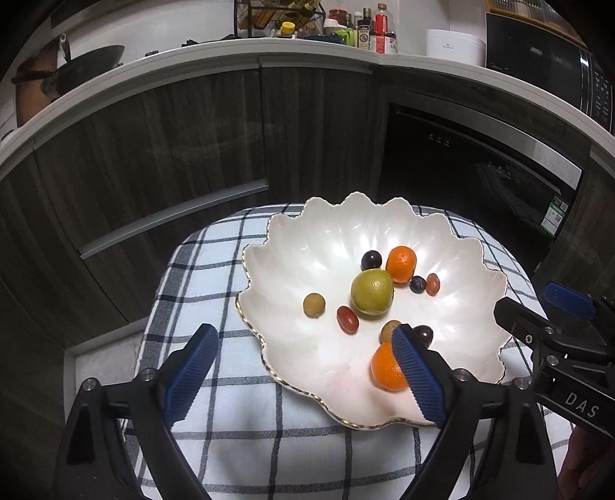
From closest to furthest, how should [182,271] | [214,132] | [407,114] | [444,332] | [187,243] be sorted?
[444,332], [182,271], [187,243], [214,132], [407,114]

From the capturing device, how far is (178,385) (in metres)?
0.062

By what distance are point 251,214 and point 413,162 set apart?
0.531 metres

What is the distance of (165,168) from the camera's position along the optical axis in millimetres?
461

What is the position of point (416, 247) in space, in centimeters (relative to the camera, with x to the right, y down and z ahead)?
(15.2, -2.0, 29.9)

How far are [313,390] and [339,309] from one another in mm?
99

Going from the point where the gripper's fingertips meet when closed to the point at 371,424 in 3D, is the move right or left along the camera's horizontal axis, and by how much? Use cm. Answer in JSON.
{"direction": "right", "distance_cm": 4.1}

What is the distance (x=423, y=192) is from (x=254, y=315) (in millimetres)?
664

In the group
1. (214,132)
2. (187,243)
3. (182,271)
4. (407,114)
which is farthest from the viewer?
(407,114)

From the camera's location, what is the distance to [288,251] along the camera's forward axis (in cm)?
27.3

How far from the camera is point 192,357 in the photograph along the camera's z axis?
75mm

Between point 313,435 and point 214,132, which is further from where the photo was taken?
point 214,132

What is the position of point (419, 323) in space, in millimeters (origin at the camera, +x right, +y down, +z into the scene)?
(128, 69, 236)

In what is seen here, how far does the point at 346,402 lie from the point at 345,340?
77mm

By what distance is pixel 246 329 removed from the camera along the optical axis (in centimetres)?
23.8

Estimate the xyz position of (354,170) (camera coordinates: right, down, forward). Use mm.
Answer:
(170, -317, 762)

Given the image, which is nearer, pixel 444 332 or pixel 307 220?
pixel 444 332

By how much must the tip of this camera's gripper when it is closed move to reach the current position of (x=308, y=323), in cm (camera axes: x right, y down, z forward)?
(0.4, 2.9, 10.8)

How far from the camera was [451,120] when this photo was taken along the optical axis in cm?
44.0

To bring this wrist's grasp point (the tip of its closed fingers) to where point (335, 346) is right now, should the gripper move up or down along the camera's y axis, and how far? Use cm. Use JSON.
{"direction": "down", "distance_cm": 4.8}

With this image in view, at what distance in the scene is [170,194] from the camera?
20.02 inches

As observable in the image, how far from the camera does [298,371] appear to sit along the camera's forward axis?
17.3cm

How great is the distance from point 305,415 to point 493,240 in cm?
43.7

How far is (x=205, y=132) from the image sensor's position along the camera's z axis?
460 mm

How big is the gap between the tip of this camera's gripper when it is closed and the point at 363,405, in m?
0.092

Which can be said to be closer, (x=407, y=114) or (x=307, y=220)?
(x=307, y=220)

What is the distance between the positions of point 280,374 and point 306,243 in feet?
0.580
